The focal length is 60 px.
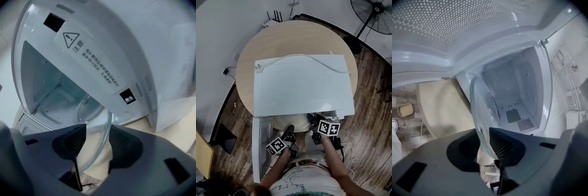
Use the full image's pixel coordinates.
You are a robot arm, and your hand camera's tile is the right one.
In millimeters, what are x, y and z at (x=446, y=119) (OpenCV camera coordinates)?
(-92, 47, 100)

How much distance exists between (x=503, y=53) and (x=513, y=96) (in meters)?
0.337

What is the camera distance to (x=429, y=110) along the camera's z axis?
0.233 ft

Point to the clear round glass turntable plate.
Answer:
(482, 100)

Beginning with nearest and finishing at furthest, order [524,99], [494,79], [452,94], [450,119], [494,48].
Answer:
1. [494,48]
2. [450,119]
3. [452,94]
4. [524,99]
5. [494,79]

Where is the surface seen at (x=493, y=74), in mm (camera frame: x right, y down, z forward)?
(27, -154, 361)

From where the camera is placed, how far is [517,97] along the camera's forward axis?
1.310 feet

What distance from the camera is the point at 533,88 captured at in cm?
22.1

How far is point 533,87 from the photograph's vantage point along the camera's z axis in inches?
8.30

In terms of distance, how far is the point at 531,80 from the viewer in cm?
20.5

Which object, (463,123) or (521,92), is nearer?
(463,123)

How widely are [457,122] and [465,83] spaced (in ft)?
0.331

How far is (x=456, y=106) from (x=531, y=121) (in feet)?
1.022

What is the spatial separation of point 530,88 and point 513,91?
15.8cm

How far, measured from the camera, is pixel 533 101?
0.237 metres

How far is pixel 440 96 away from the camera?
10.0 cm

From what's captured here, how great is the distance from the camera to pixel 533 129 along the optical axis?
7.74 inches

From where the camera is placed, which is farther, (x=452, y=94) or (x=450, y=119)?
(x=452, y=94)
